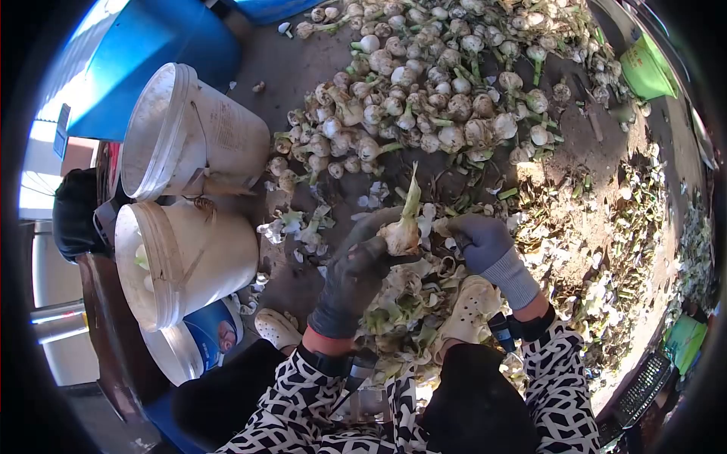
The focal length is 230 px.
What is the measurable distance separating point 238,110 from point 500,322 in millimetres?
699

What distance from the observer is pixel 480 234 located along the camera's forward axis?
286 millimetres

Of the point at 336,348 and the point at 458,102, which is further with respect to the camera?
the point at 458,102

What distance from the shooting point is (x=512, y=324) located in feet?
0.915

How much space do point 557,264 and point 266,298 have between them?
0.844 m

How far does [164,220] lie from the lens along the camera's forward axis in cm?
32.6

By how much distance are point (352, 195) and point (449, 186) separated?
23.8 centimetres

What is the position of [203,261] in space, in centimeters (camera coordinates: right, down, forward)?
(-36.2, 8.1, 39.2)

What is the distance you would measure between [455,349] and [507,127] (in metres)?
0.559

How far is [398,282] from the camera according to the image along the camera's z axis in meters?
0.525

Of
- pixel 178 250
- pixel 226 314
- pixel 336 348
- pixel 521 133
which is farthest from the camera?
pixel 226 314

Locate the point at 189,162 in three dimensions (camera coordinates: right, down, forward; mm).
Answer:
(-367, -122, 343)

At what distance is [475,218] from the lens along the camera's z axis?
297 mm

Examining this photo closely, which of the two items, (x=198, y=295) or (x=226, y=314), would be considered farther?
(x=226, y=314)

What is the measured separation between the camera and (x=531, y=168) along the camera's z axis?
48.8 centimetres

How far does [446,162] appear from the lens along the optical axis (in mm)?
523

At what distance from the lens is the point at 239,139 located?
1.523ft

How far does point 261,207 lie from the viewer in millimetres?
606

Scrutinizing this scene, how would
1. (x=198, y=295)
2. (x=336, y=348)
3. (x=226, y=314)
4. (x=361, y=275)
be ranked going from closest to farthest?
(x=361, y=275)
(x=336, y=348)
(x=198, y=295)
(x=226, y=314)

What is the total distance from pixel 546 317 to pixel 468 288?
0.785 feet

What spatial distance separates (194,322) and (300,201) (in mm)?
458

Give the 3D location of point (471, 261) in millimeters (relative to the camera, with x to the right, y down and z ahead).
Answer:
(134, 53, 303)
